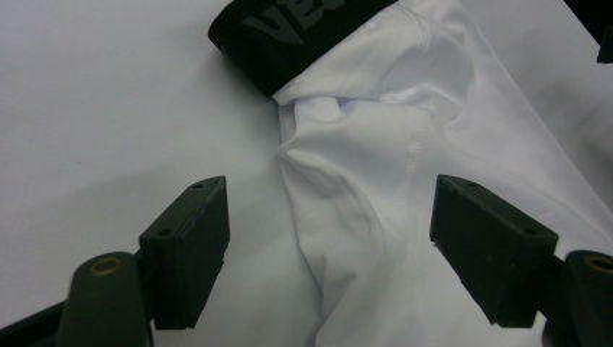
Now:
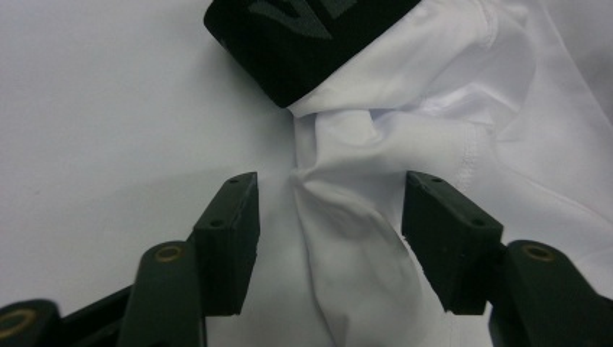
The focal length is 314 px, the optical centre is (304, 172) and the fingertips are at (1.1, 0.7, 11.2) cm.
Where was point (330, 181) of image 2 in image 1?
[307, 150]
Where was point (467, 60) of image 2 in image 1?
[411, 61]
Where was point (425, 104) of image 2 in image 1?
[384, 99]
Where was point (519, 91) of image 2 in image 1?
[460, 89]
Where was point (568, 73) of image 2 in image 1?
[501, 76]
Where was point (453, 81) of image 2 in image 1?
[404, 81]
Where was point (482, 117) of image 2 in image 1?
[426, 105]
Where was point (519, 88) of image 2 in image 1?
[459, 87]
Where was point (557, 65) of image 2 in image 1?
[492, 71]
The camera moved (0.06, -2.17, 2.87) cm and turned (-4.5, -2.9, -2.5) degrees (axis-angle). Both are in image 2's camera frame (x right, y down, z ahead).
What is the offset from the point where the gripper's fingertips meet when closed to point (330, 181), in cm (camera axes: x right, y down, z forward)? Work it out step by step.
Match in image 1: (307, 150)
Lens distortion: small
Corrected for the turn = (307, 150) rotated by (4.5, 2.9, 2.5) degrees = (325, 125)
Shift in y = 125 − 181 = -56 px
Pixels from centre = 125 − 172 = -47 px
Depth = (focal length × move down − pixels from centre × move ahead) ÷ shift = (314 × (-2.17) − (-47) × 2.87) ÷ (-56) = (-681.38 − (-134.89)) ÷ (-56) = -546.49 ÷ (-56) = 9.8 cm
Right of the camera = (x − centre x) × depth ÷ focal length = (330 − 304) × 9.8 ÷ 314 = 0.8 cm
Down from the camera = (y − centre y) × depth ÷ focal length = (181 − 172) × 9.8 ÷ 314 = 0.3 cm
Offset = (right, down, depth) − fingertips = (0.8, 0.3, 9.8) − (1.1, 0.7, 11.2) = (-0.3, -0.4, -1.4) cm
Would closing now pinch that exact spot? yes
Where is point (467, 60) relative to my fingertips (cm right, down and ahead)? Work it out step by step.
Match in image 1: (411, 61)
Lens distortion: small
Corrected for the turn = (411, 61) rotated by (4.5, 2.9, 2.5) degrees = (438, 35)
Shift in x = 438 − 467 = -29 px
Pixels from centre = 438 − 304 = 134 px
Depth = (focal length × move right − pixels from centre × move ahead) ÷ shift = (314 × 0.06 − 134 × 2.87) ÷ (-29) = (18.84 − 384.58) ÷ (-29) = -365.74 ÷ (-29) = 12.6 cm
Right of the camera = (x − centre x) × depth ÷ focal length = (467 − 304) × 12.6 ÷ 314 = 6.5 cm
Down from the camera = (y − centre y) × depth ÷ focal length = (60 − 172) × 12.6 ÷ 314 = -4.5 cm
Offset = (right, down, depth) − fingertips = (6.5, -4.5, 12.6) − (1.1, 0.7, 11.2) = (5.4, -5.2, 1.4) cm
Would closing now pinch that exact spot? no
